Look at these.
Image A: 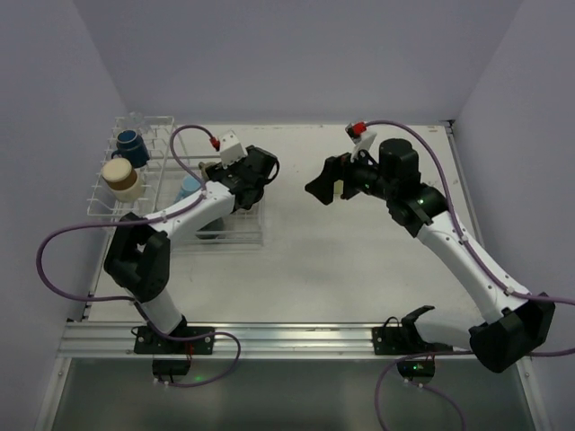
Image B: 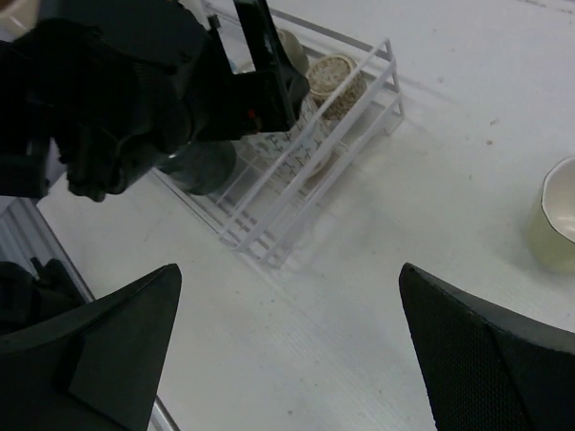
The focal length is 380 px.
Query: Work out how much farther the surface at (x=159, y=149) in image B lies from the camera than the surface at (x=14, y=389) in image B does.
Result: About 17.4 cm.
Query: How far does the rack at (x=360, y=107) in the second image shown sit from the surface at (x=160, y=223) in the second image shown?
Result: About 34.6 cm.
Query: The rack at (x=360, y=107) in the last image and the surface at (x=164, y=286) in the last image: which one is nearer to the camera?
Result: The surface at (x=164, y=286) in the last image.
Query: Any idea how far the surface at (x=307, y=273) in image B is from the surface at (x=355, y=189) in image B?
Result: About 12.0 cm.
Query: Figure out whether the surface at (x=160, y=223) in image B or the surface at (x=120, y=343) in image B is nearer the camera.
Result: The surface at (x=120, y=343) in image B.
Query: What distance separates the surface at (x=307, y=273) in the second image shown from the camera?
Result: About 45.1 cm.
